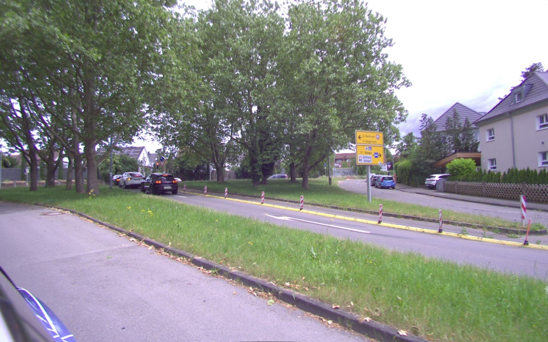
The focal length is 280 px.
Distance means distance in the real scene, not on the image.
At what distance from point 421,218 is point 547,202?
11604 millimetres

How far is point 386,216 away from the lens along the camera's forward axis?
12.5 meters

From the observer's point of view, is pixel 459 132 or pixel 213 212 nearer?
pixel 213 212

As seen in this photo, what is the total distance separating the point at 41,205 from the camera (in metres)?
13.7

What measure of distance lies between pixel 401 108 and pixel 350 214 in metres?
16.7

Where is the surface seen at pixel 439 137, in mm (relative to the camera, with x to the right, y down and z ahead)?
(19948, -3711, 33488)

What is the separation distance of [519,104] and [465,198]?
34.7 ft

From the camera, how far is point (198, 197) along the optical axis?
1991 cm

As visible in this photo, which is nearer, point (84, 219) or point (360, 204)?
point (84, 219)

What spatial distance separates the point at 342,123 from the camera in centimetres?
2177

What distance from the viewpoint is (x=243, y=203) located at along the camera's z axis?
16.6 metres

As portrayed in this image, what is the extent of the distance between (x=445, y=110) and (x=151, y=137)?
3732 cm

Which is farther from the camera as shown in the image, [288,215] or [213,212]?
[288,215]

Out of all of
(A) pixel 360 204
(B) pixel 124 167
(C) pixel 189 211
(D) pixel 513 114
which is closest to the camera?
(C) pixel 189 211

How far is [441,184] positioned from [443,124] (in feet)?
45.4

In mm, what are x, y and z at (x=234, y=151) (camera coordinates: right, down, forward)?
(-5130, -2689, 41762)

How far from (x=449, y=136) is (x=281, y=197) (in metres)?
25.1

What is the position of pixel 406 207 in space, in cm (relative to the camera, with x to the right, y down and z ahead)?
(635, 171, 1325)

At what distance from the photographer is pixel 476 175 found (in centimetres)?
2330

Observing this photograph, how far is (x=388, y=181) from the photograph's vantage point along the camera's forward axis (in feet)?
112

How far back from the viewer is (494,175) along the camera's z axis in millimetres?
21314

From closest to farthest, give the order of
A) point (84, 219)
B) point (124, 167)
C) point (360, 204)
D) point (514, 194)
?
point (84, 219)
point (360, 204)
point (514, 194)
point (124, 167)

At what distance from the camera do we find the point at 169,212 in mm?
9962
